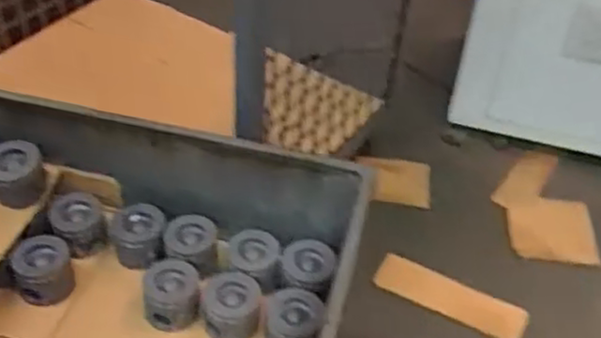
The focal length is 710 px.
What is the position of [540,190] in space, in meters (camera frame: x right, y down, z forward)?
(0.709, 0.062, 2.101)

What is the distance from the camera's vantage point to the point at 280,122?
1.551m

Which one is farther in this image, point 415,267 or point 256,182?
point 415,267

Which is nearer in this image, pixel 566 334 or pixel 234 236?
pixel 234 236

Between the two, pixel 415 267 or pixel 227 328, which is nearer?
pixel 227 328

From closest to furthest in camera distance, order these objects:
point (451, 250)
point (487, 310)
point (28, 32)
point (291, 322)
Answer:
point (291, 322) → point (487, 310) → point (451, 250) → point (28, 32)

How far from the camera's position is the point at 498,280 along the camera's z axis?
1.960 metres

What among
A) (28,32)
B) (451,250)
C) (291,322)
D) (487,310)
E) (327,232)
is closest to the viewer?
(291,322)

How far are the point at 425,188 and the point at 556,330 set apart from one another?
53.0 cm

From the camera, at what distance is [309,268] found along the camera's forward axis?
3.863 feet

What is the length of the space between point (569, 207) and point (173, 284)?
134.0 cm

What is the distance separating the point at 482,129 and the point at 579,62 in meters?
0.356

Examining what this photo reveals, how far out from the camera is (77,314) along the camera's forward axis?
3.828 feet

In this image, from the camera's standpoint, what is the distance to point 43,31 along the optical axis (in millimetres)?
2260

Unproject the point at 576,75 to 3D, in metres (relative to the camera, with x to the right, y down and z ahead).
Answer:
(0.780, -0.264, 2.016)

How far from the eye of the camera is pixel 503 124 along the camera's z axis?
2175 mm

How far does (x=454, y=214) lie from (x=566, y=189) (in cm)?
34.6

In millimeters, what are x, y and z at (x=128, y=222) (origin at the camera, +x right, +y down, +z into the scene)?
(-301, 93, 1253)

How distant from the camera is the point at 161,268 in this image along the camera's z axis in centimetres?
117.9

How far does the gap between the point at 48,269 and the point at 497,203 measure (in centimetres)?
136.7

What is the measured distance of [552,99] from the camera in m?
2.083

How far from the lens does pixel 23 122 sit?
1.238 m

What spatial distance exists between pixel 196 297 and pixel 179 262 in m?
0.084
